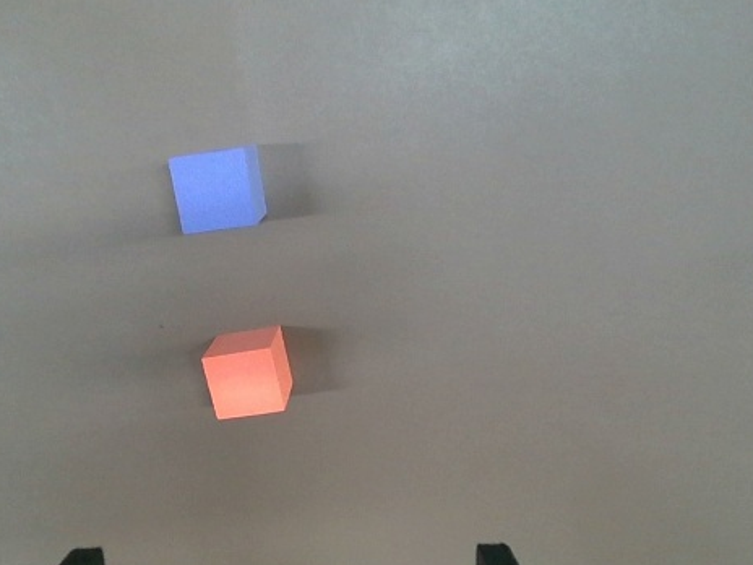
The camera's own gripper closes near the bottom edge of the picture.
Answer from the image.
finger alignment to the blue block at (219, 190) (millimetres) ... left by 74, then up by 127
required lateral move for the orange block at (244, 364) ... left
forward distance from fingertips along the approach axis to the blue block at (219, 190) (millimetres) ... 342
